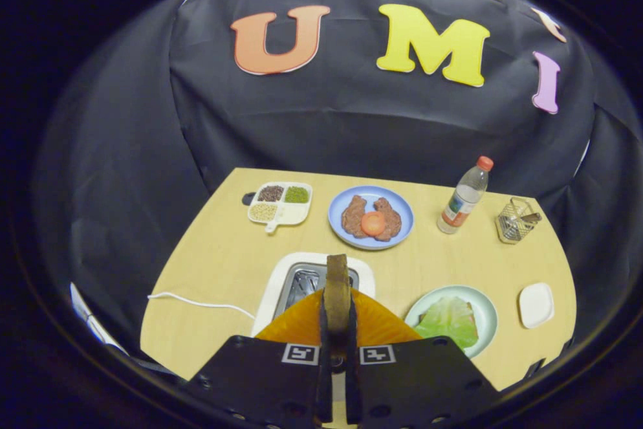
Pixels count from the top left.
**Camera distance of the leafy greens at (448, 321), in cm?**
approximately 27.2cm

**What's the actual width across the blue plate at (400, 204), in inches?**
approximately 8.3in

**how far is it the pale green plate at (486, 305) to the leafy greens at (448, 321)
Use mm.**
approximately 104mm

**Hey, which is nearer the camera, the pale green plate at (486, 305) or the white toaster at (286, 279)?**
the white toaster

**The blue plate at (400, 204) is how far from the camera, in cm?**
approximately 53.2cm

